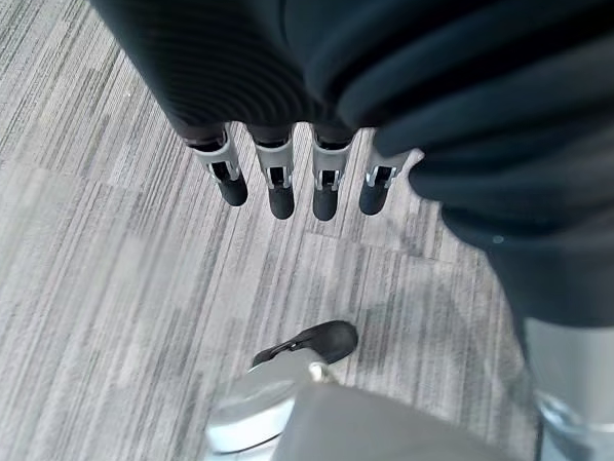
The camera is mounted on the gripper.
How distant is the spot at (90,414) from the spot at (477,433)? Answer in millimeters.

554 millimeters

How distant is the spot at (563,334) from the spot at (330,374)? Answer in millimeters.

184 millimeters

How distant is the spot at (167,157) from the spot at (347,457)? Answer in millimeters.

551 millimeters

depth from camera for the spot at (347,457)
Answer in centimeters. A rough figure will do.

13 centimeters

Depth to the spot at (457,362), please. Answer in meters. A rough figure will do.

0.48 meters

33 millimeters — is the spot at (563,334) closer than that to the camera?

No

